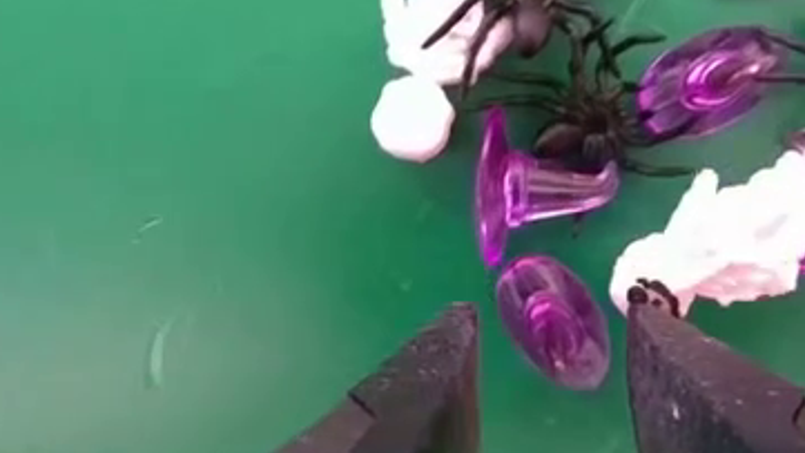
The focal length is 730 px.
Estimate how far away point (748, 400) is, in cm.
7.4
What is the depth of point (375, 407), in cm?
7.2
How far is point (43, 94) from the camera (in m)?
0.122
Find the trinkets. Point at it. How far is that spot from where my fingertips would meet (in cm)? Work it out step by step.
Where the fingertips would meet: pixel (557, 336), depth: about 11.0 cm
Trinkets: pixel (712, 81), depth: about 11.1 cm
Forward = object depth - fingertip depth = 11.1 - 11.0 = 0.1 cm
Right of the fingertips: about 2.4 cm
Down from the fingertips: about -3.9 cm
Distance = sqrt(forward^2 + right^2 + down^2) = sqrt(0.1^2 + 2.4^2 + (-3.9)^2) = 4.6 cm
